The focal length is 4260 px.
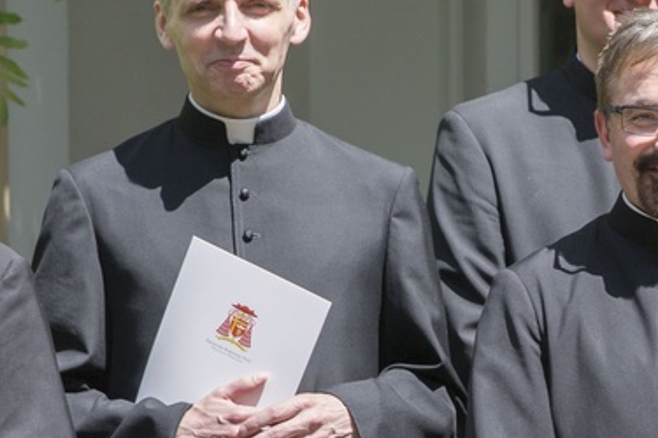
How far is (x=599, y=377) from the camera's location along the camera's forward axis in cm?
716

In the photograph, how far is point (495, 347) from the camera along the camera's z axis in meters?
7.22

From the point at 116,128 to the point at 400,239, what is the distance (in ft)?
20.4

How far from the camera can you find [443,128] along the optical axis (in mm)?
8800

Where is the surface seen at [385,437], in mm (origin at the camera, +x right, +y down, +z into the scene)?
(100, 390, 7605)

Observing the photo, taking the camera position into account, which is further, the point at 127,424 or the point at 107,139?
the point at 107,139

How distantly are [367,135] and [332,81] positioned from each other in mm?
231

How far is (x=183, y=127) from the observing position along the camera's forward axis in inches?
327

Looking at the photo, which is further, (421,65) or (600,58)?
(421,65)

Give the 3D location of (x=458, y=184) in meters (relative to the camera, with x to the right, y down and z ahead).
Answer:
(0.26, -0.07, 8.56)

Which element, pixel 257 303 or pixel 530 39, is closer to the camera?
pixel 257 303

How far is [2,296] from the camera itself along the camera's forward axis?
699 centimetres

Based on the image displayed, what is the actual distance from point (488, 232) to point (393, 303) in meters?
0.54

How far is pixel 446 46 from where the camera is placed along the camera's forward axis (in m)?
14.8

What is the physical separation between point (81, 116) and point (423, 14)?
5.12 feet

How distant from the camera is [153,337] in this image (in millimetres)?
7820

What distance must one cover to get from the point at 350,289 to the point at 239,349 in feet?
1.25

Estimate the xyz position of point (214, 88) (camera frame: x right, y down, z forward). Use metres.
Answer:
(-0.21, -0.24, 7.92)

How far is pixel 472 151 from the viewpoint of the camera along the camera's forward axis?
861cm

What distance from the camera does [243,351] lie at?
7609 mm
